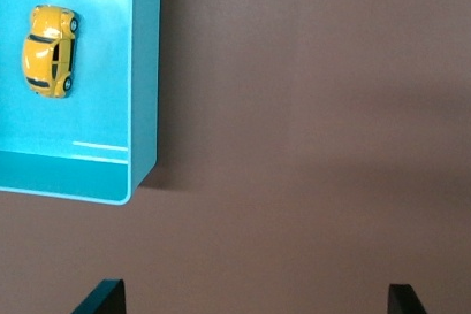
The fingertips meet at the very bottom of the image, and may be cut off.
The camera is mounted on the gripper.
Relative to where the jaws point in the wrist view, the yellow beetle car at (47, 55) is thirteen centimetres up.
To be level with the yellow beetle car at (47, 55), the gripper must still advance thirty-four centimetres.
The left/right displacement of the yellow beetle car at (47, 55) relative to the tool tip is twenty-five centimetres to the left.
